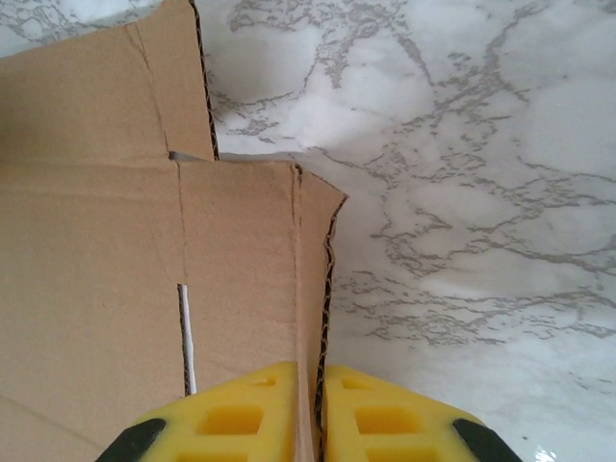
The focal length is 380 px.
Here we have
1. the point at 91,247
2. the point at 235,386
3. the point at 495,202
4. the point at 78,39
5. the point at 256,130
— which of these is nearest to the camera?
the point at 235,386

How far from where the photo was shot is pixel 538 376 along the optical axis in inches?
4.10

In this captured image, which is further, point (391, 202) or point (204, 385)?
point (204, 385)

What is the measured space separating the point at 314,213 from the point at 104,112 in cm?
10.3

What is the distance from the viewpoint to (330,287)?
0.409 ft

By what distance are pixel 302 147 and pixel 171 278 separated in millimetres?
81

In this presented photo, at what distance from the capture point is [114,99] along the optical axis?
15.1cm

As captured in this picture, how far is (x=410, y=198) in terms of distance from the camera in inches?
4.35

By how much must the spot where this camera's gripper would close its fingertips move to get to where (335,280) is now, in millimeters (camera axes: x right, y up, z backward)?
(9, 21, -34)

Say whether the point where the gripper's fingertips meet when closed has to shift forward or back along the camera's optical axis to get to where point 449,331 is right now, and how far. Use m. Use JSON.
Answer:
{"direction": "forward", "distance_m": 0.020}

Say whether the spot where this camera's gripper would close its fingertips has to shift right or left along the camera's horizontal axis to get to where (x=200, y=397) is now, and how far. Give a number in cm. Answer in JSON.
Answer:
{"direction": "left", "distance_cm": 2.1}

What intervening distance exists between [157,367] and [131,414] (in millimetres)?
39

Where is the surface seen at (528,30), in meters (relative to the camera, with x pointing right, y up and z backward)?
(0.053, 0.049, -0.090)

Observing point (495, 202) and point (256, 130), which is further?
point (256, 130)

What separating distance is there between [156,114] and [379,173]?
0.292 ft

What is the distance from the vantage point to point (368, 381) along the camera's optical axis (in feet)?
0.257

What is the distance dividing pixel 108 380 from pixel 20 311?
2.89 inches

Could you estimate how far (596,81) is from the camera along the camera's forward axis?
0.283 ft

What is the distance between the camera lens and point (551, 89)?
3.55 inches

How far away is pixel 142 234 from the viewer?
0.530 ft

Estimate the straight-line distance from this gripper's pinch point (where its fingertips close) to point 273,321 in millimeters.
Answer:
49

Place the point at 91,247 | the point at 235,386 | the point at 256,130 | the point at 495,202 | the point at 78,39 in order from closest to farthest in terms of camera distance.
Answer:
the point at 235,386
the point at 495,202
the point at 256,130
the point at 78,39
the point at 91,247

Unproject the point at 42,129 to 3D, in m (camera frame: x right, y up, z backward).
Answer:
(-0.124, 0.049, -0.176)

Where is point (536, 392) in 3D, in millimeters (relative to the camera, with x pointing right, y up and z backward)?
(64, -44, -105)

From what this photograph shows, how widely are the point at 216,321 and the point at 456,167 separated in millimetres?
106

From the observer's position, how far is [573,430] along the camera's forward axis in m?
0.103

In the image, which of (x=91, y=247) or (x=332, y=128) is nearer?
(x=332, y=128)
